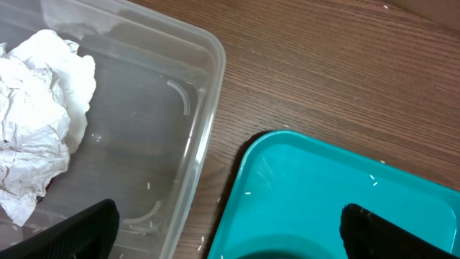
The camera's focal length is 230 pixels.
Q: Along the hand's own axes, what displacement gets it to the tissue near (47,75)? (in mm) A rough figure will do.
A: 142 millimeters left, then 31 millimeters up, then 109 millimeters forward
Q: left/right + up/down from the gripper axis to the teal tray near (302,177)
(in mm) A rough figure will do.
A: 82 millimeters right, then 90 millimeters down
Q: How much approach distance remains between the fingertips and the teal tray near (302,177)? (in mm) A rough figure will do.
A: roughly 141 millimeters
